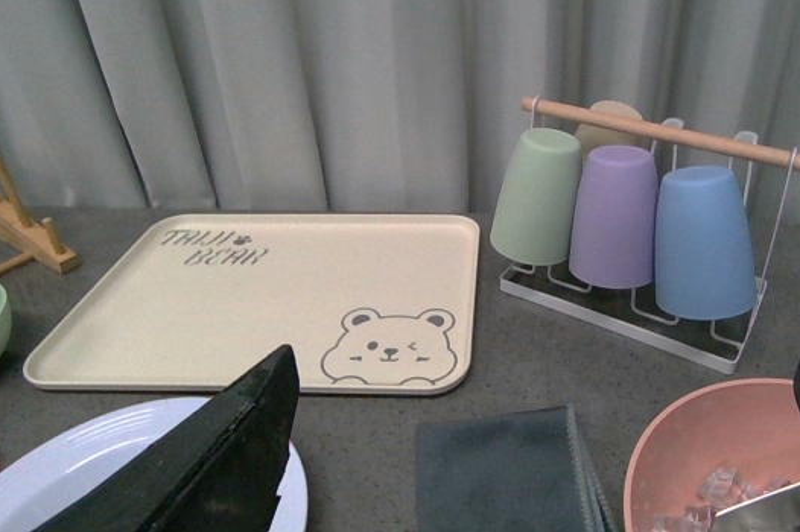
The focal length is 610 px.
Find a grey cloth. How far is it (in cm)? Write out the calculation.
Location: (511, 509)
Edges: (417, 512), (602, 490)
Apparent size = sqrt((602 - 417)**2 + (512 - 490)**2) = 186 px
True size ~ 12.3 cm
Depth = focal length * true size / apparent size = 610 * 12.3 / 186 = 40.3 cm
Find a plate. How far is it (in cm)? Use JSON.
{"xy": [63, 468], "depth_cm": 40.6}
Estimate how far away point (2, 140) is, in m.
0.732
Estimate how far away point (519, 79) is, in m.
0.672
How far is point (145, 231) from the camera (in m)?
0.697
